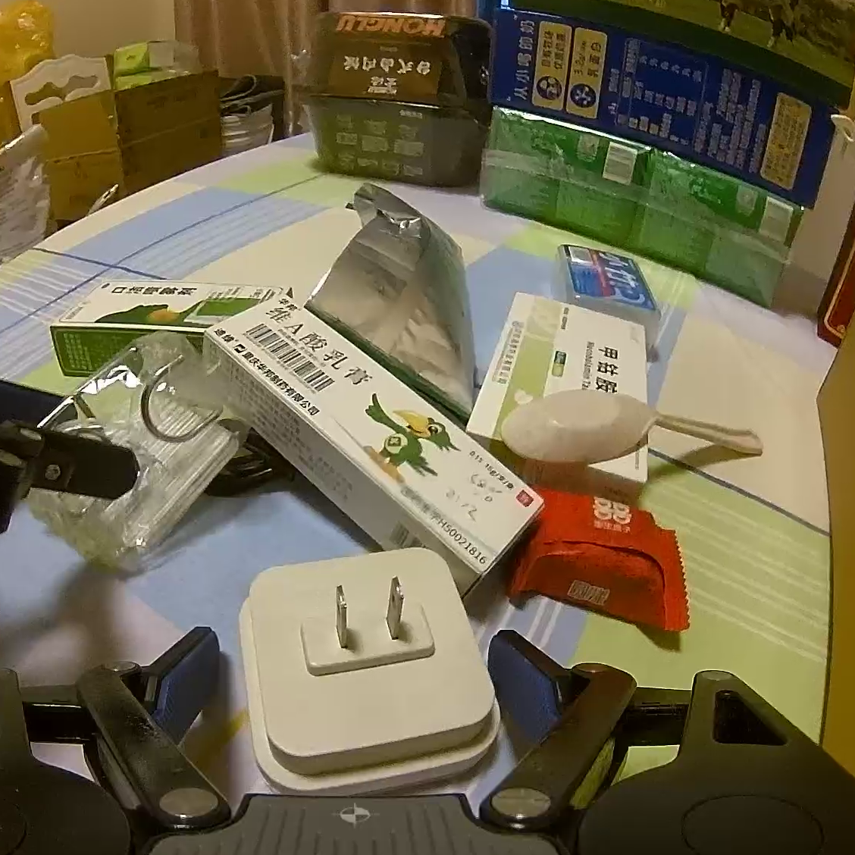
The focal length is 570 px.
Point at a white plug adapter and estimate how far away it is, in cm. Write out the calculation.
Pixel: (370, 689)
Endpoints: (247, 690), (481, 657)
Span in pixels = sqrt((481 - 247)^2 + (690 - 657)^2) = 236 px
True span ≈ 5.5 cm
Depth = focal length * true span / span in pixels = 570 * 5.5 / 236 = 13.3 cm
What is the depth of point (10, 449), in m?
0.129
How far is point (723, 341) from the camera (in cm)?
30.5
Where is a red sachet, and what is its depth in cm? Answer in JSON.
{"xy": [597, 552], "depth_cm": 16.7}
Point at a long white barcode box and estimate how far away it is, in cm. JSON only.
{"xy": [395, 463], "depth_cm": 17.3}
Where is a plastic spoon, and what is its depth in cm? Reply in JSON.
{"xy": [572, 426], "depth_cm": 19.4}
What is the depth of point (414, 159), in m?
0.453
